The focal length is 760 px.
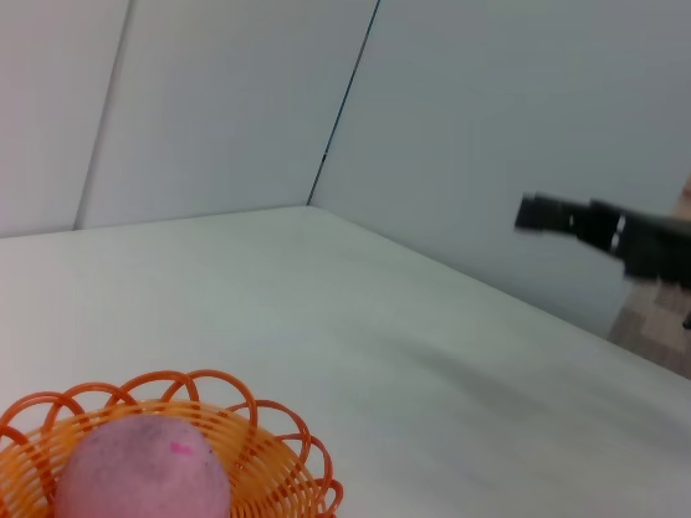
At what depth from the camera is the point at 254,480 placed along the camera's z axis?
0.350 metres

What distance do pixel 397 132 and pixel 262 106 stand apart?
204 millimetres

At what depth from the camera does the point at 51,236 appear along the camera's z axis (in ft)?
1.795

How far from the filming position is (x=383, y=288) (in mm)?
707

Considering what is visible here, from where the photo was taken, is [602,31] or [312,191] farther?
[312,191]

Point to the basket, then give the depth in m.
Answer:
(285, 476), 0.353 m

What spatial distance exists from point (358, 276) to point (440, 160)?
21.7 cm

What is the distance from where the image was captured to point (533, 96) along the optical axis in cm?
81.6

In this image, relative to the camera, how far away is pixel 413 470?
0.423m

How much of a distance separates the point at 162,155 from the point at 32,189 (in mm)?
130

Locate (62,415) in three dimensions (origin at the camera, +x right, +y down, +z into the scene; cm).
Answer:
(-13.4, 7.4, 35.6)

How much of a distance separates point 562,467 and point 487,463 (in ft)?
0.200

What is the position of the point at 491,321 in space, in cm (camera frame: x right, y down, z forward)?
(14.0, 6.0, 73.2)

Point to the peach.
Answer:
(143, 490)

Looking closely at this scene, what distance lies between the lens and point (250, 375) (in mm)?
457

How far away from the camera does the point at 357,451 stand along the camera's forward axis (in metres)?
0.421

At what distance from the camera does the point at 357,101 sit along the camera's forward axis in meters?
0.888

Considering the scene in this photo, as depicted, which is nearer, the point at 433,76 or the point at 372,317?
the point at 372,317

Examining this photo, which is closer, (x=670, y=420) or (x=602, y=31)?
(x=670, y=420)
